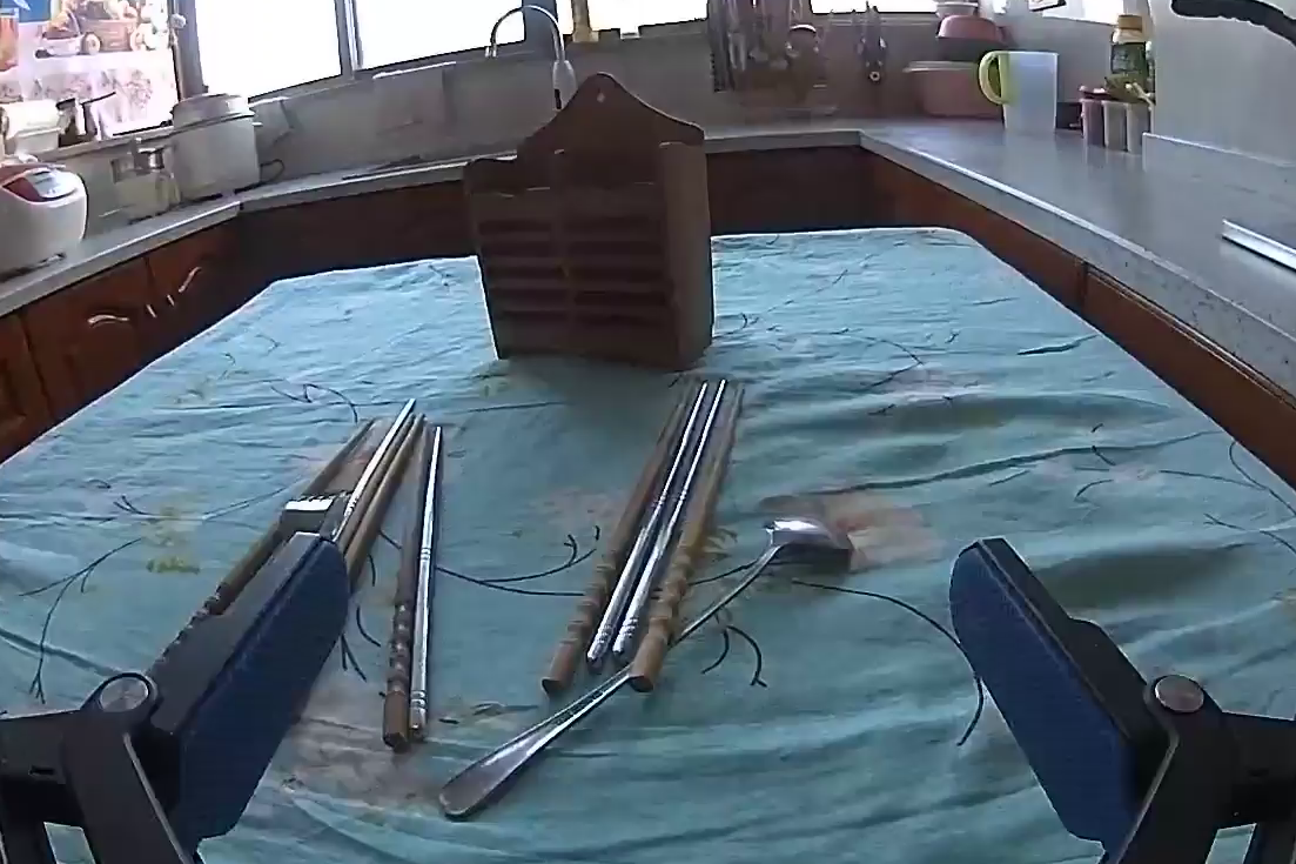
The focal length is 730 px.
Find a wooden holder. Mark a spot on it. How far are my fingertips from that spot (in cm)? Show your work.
Where the fingertips would meet: pixel (651, 530), depth ~ 12.9 cm
Wooden holder: pixel (593, 227), depth ~ 43.5 cm
Forward = object depth - fingertip depth = 43.5 - 12.9 = 30.6 cm
Right of the fingertips ~ -3.2 cm
Down from the fingertips ~ -9.9 cm
Straight-line distance = sqrt(forward**2 + right**2 + down**2) = sqrt(30.6**2 + (-3.2)**2 + (-9.9)**2) = 32.3 cm
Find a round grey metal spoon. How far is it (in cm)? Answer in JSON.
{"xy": [796, 540], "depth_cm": 26.0}
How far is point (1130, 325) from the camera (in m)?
0.426
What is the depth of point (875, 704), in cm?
18.4
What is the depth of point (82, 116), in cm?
149.7
